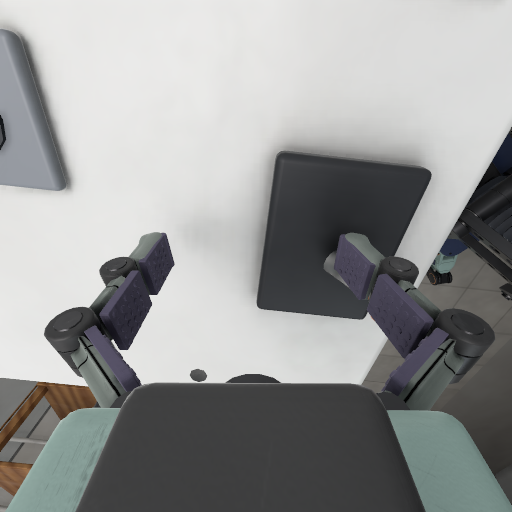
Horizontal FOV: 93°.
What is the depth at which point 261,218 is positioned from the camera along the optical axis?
170mm

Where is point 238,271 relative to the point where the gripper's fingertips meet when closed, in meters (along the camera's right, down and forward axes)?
(-0.017, 0.017, 0.055)

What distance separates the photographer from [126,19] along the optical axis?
11.8 centimetres

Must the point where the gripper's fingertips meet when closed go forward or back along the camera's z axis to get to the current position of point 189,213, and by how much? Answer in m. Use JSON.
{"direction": "forward", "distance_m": 0.030}

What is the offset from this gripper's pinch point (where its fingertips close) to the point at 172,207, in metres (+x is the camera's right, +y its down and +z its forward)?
(-0.061, -0.029, 0.029)

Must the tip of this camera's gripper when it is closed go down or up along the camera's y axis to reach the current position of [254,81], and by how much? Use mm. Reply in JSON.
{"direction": "up", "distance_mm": 88}

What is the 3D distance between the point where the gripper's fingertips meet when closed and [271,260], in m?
0.031

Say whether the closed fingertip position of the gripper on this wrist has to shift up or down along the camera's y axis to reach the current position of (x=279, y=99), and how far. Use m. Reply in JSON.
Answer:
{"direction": "up", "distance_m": 0.081}

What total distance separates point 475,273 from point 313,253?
1.509 meters

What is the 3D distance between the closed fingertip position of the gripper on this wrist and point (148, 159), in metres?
0.091

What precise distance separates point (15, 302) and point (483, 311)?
1.891 m

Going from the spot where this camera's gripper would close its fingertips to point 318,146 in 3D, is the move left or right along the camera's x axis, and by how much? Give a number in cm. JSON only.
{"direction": "right", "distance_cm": 3.5}

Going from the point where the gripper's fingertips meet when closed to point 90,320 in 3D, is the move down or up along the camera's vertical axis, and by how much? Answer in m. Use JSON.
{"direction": "down", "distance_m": 0.027}

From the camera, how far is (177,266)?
0.640 ft

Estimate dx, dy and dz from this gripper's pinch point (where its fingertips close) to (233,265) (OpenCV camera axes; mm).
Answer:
(-21, 12, 52)

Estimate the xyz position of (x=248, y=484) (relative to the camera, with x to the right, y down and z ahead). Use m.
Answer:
(-0.001, 0.021, 0.022)

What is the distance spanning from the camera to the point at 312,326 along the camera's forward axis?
224 millimetres

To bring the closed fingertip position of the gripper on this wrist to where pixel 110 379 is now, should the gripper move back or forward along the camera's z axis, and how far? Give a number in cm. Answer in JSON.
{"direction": "back", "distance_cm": 7.2}

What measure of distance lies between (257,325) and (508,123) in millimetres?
217

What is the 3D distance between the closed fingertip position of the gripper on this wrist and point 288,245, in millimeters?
29
